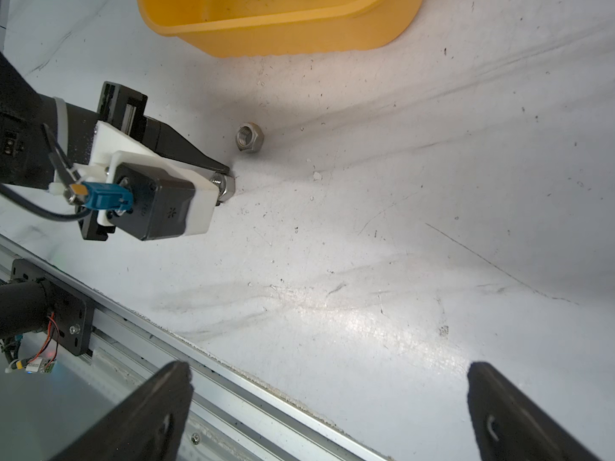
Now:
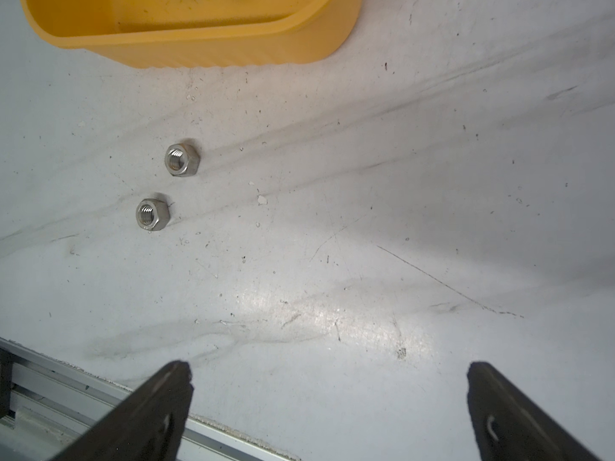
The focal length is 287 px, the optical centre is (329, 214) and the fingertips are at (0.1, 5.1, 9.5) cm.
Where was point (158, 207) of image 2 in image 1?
[226, 179]
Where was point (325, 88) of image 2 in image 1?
[384, 73]
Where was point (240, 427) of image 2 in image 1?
[281, 387]
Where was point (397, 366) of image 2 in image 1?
[439, 343]
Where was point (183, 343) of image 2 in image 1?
[236, 303]
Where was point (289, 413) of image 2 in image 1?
[328, 379]
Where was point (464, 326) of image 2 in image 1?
[512, 309]
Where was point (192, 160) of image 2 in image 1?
[258, 138]
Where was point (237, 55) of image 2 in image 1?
[305, 42]
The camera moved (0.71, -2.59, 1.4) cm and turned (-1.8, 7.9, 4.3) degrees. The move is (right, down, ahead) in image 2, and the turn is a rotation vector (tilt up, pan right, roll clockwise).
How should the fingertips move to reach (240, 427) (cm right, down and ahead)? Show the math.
Same point in image 1: (281, 387)
Lens distortion: small
With the camera's turn undone = (281, 387) rotated by (1.8, -7.9, -4.3) degrees = (254, 384)
Parallax in y = 384 - 427 = -43 px
Pixels from centre = 384 - 214 = 170 px
Depth = (focal length * move down - pixels from centre * move ahead) / parallax = (287 * (-2.59) - 170 * 1.4) / (-43) = (-743.33 - 238) / (-43) = -981.33 / (-43) = 22.8 cm
Right of the camera ≈ -7.1 cm
Down from the camera ≈ 15.9 cm
From the fingertips = (right, down, depth) - fingertips = (-7.1, 15.9, 22.8) - (0.1, 5.1, 9.5) = (-7.2, 10.8, 13.3) cm
Is that point where the fingertips would close? no
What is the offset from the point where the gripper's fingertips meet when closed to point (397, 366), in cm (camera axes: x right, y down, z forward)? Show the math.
Same point in image 1: (439, 343)
Lens distortion: small
With the camera's turn undone = (439, 343) rotated by (1.8, -7.9, -4.3) degrees = (403, 320)
Parallax in y = 320 - 366 = -46 px
Pixels from centre = 320 - 214 = 106 px
Depth = (focal length * move down - pixels from centre * move ahead) / parallax = (287 * (-2.59) - 106 * 1.4) / (-46) = (-743.33 - 148.4) / (-46) = -891.73 / (-46) = 19.4 cm
Right of the camera ≈ 4.7 cm
Down from the camera ≈ 9.7 cm
From the fingertips = (right, down, depth) - fingertips = (4.7, 9.7, 19.4) - (0.1, 5.1, 9.5) = (4.6, 4.6, 9.9) cm
Is that point where the fingertips would close? no
